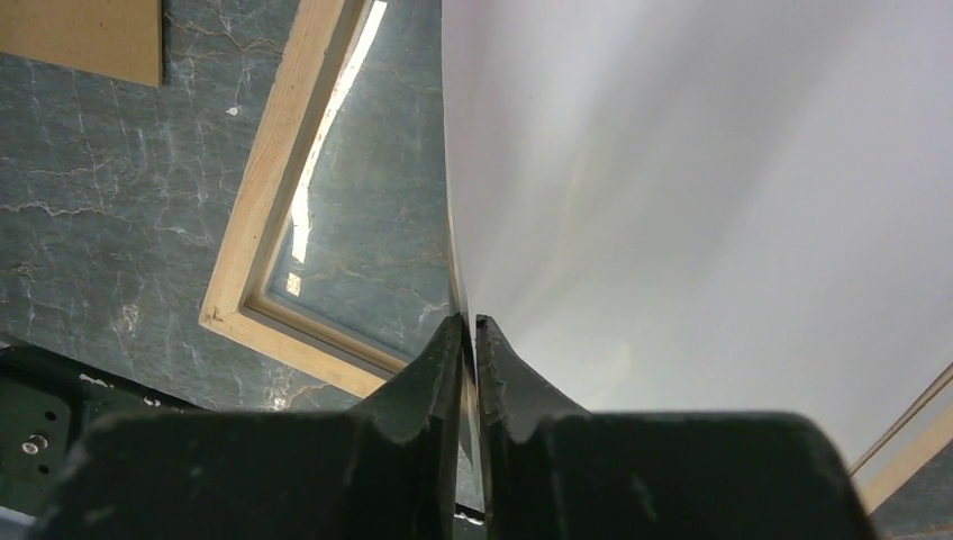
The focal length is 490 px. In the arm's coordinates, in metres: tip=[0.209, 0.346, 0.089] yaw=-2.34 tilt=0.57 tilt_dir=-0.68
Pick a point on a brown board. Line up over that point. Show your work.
Brown board: pixel (97, 36)
Going straight down, the gripper lands at: (480, 257)
Offset right in the image ≈ -0.157 m
Offset up in the image ≈ 0.092 m
Image right, in the arm's axes = (cos(yaw), sin(yaw)) = (cos(-2.34), sin(-2.34)) = (-0.696, -0.718)
Image up, in the arm's axes = (-sin(yaw), cos(yaw)) = (0.718, -0.696)
Move = offset right * image right + offset up * image up = -0.157 * (-0.696, -0.718) + 0.092 * (0.718, -0.696) = (0.175, 0.049) m
Goal = tip + move = (0.209, 0.346) + (0.175, 0.049) = (0.384, 0.395) m
Length of the move = sqrt(0.175^2 + 0.049^2) = 0.182 m
Lined up already (within 0.02 m)? 0.182 >= 0.02, so no
